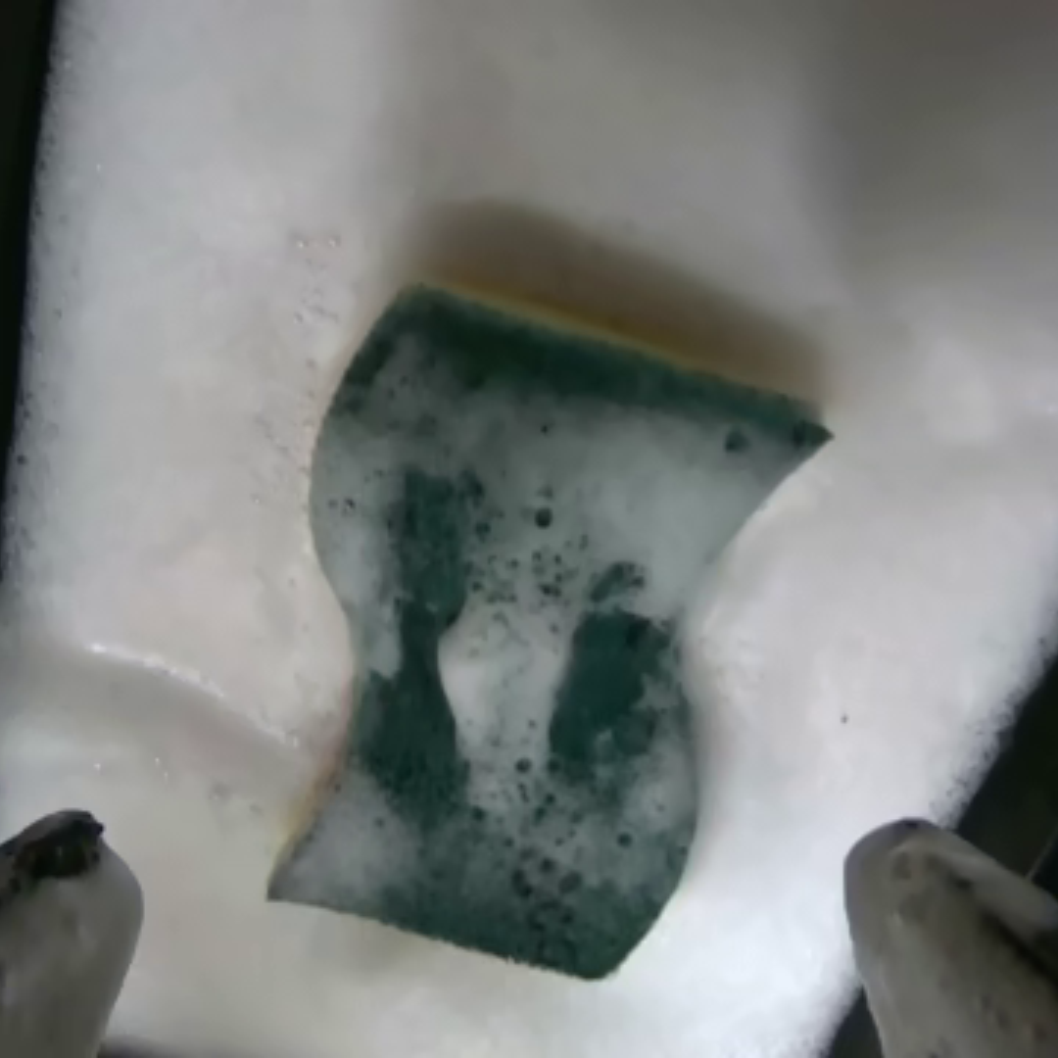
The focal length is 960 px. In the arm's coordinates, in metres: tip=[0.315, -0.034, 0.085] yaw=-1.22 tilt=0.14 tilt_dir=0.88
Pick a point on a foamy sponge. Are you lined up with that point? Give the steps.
Foamy sponge: at (545, 468)
Spot straight below the gripper: (516, 582)
Gap right in the picture ≈ 0.004 m
Gap up in the picture ≈ 0.026 m
Picture right, in the arm's axes = (cos(yaw), sin(yaw)) = (cos(-1.22), sin(-1.22)) = (0.344, -0.939)
Picture up, in the arm's axes = (-sin(yaw), cos(yaw)) = (0.939, 0.344)
Move = gap right * picture right + gap up * picture up = 0.004 * (0.344, -0.939) + 0.026 * (0.939, 0.344) = (0.026, 0.005) m
Goal = tip + move = (0.315, -0.034) + (0.026, 0.005) = (0.341, -0.029) m
Length of the move = sqrt(0.026^2 + 0.005^2) = 0.026 m
Lined up (within 0.02 m)? 0.026 >= 0.02, so no
